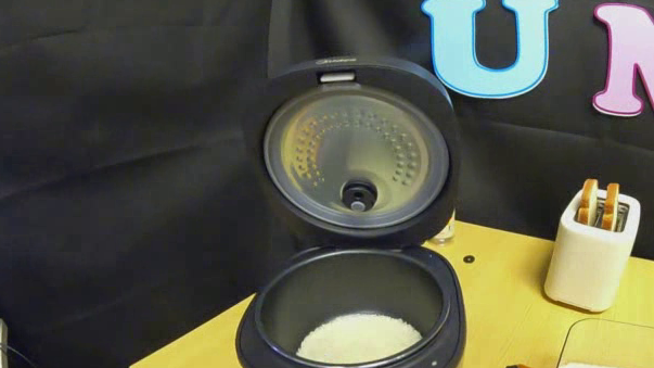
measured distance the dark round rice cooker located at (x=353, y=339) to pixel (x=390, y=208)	0.193 metres
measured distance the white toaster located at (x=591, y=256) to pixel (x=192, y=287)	0.971 metres
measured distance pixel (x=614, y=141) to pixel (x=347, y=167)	0.570 metres
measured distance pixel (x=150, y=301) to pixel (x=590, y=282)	1.015 metres
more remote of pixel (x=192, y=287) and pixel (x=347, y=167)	Pixel (x=192, y=287)
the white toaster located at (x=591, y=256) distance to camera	0.371 metres
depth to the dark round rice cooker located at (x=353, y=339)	0.396 metres
